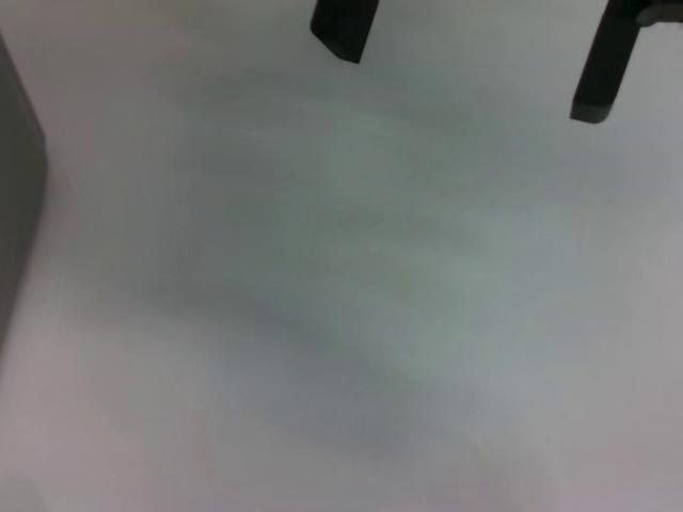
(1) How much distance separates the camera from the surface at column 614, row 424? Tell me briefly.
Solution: 212 mm or so.
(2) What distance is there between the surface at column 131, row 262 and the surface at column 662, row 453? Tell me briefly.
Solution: I get 183 mm.
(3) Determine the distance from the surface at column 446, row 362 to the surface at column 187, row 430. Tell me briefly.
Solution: Close to 85 mm.
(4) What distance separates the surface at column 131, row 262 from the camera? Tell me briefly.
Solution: 216 mm from the camera.
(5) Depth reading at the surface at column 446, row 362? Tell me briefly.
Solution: Estimated at 214 mm.
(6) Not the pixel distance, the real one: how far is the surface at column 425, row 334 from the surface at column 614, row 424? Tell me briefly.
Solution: Roughly 67 mm.
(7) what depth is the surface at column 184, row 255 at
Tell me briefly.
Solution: Somewhere near 219 mm.
